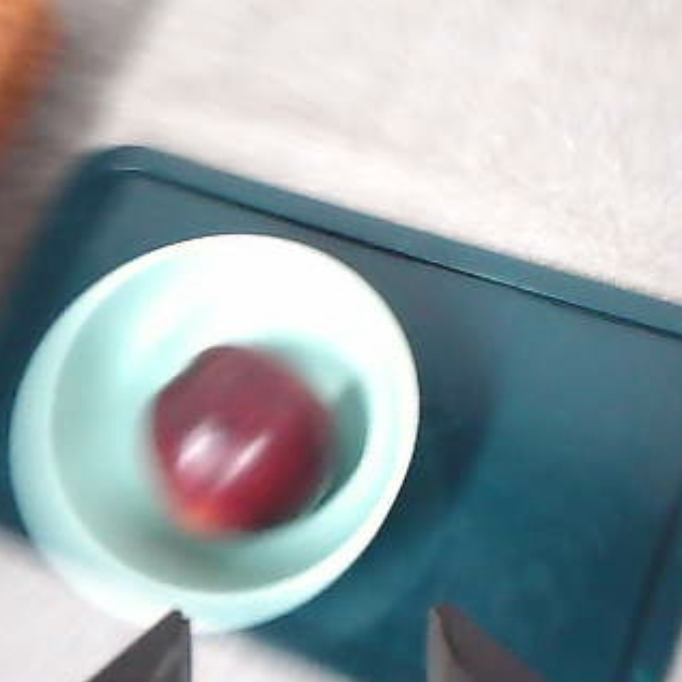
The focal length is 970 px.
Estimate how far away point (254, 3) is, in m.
0.41
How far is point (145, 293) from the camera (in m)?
0.32
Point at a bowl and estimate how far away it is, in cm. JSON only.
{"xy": [280, 297], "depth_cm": 31.9}
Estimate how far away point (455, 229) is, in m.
0.36
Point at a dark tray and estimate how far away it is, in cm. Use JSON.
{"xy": [586, 405], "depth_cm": 33.1}
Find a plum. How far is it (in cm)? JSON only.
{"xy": [237, 427], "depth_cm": 28.6}
